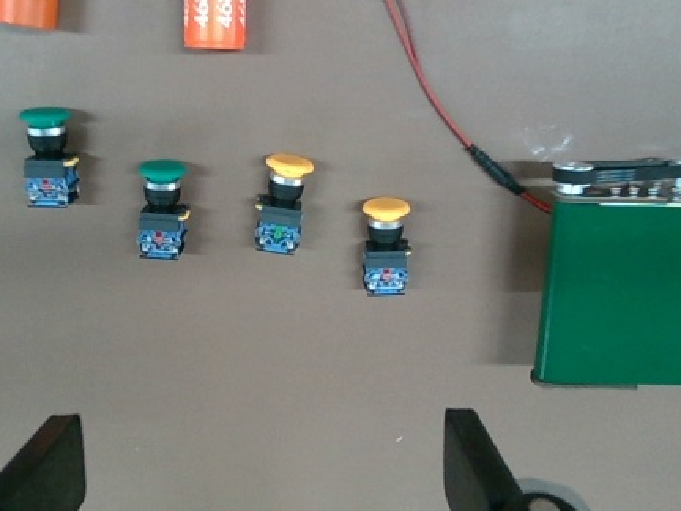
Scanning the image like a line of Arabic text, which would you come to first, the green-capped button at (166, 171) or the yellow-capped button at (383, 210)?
the yellow-capped button
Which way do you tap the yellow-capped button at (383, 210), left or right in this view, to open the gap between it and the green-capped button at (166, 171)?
right
